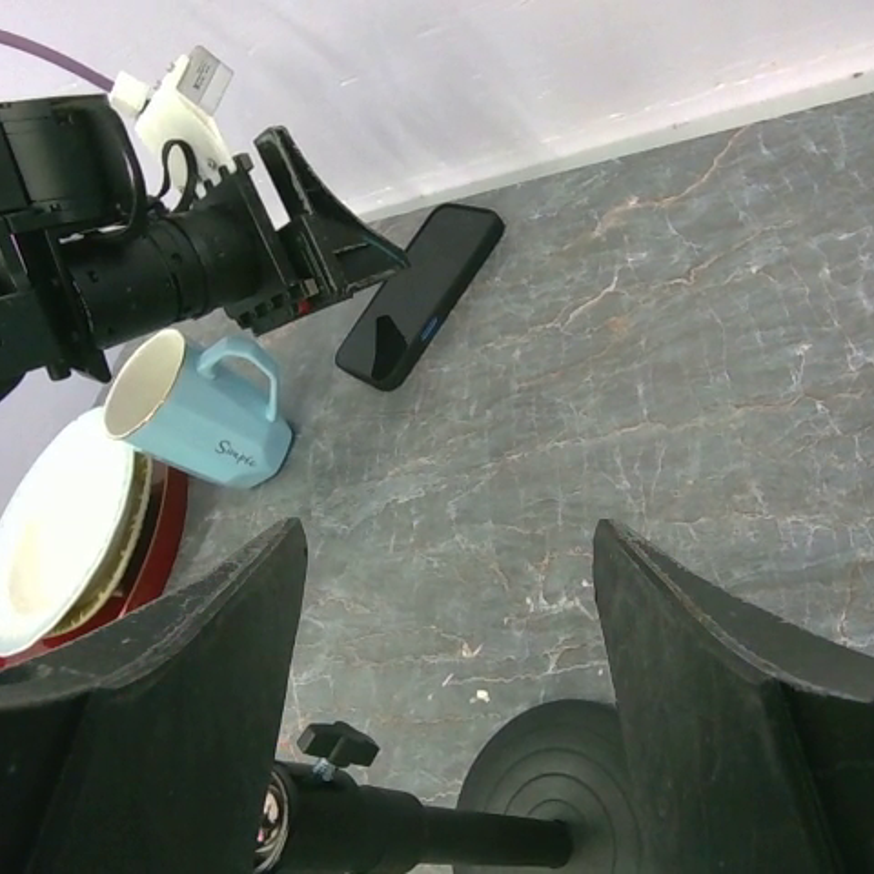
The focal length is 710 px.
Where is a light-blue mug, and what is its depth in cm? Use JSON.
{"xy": [177, 405], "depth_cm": 44.5}
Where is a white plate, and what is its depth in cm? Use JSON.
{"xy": [64, 514], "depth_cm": 60.1}
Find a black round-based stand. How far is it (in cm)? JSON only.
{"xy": [554, 765], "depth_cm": 29.5}
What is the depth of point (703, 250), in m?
0.395
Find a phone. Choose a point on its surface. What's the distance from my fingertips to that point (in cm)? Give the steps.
Where the fingertips would meet: pixel (449, 538), depth ≈ 14.9 cm
Phone: pixel (456, 237), depth ≈ 51.6 cm
Ahead = object depth - fingertip depth = 51.6 - 14.9 = 36.7 cm
Right of the fingertips ≈ 0.0 cm
Down from the fingertips ≈ -16.6 cm
Straight-line distance = √(ahead² + right² + down²) = √(36.7² + 0.0² + (-16.6)²) = 40.3 cm
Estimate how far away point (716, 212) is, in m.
0.403
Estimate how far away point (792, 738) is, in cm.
6.2
